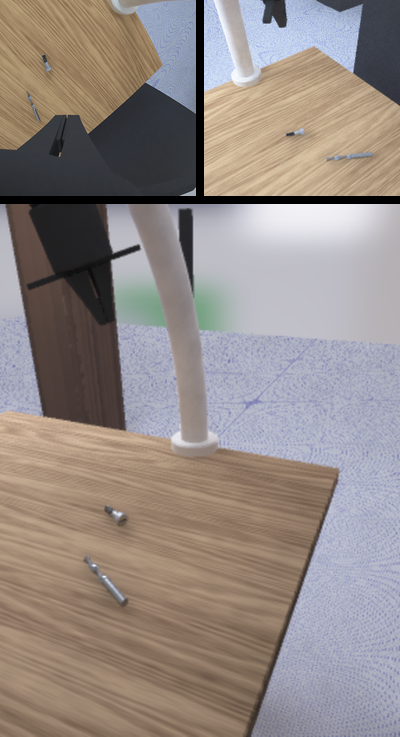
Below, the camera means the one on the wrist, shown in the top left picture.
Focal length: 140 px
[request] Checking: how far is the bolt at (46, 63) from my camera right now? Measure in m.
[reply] 0.32
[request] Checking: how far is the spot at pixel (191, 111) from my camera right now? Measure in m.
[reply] 0.51
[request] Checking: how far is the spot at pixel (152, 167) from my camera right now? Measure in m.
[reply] 0.47
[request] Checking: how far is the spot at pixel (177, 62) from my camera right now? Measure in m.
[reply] 1.34
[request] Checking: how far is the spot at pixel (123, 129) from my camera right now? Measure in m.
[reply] 0.70
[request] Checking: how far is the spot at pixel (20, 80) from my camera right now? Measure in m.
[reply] 0.32
